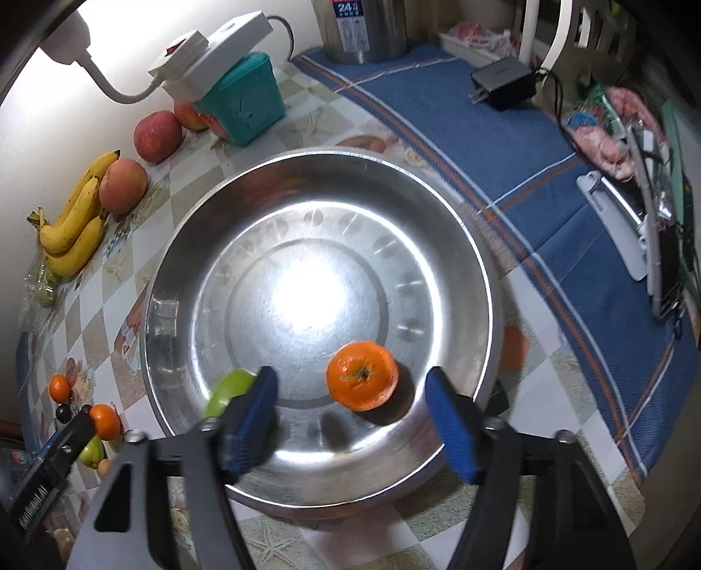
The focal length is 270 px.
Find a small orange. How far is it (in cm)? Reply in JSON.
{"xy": [361, 372], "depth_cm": 12.7}
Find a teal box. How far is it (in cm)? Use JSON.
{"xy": [244, 101], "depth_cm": 19.1}
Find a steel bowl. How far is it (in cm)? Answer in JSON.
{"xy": [320, 250], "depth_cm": 18.3}
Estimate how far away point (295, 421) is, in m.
0.15
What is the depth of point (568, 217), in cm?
16.1
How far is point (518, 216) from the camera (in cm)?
16.7
